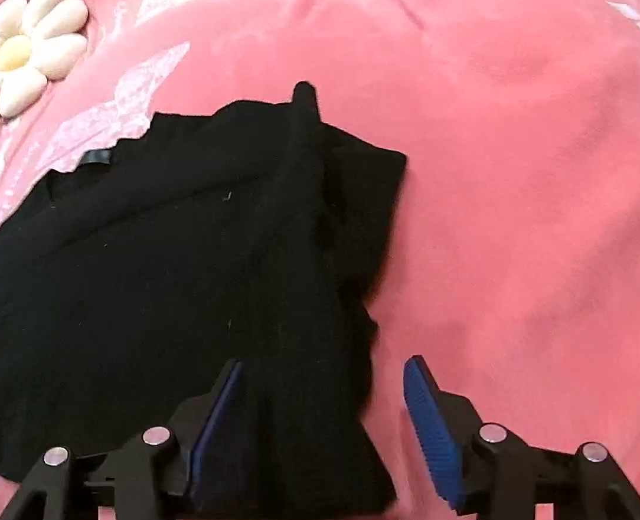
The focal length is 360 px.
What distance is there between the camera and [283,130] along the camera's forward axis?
19.8cm

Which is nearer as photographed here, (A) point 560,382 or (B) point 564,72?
(A) point 560,382

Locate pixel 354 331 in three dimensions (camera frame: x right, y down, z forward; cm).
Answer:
(1.5, 3.2, 16.1)

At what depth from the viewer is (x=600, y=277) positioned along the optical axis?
0.483 ft

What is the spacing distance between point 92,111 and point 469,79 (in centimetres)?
41.2

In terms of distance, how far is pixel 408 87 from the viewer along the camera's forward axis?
258 millimetres

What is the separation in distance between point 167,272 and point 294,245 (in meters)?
0.066

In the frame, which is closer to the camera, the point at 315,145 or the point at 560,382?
the point at 560,382

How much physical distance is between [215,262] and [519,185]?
0.559ft

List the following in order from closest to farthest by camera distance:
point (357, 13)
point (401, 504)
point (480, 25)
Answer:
point (401, 504) < point (480, 25) < point (357, 13)

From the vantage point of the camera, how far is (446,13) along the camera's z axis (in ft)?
0.945

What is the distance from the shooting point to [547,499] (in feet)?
0.197

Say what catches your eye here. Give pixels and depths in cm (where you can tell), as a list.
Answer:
- pink butterfly-print blanket [532,134]: 19.6 cm
- daisy cushion [20,55]
- black garment [183,288]: 16.6 cm

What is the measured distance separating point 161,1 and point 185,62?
0.552 metres

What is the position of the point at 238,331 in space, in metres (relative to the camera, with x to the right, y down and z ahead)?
(-0.036, 0.031, 0.155)

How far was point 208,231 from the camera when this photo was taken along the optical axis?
178 millimetres

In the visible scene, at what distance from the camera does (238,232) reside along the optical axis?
0.174 meters

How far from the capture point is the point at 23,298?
0.192m
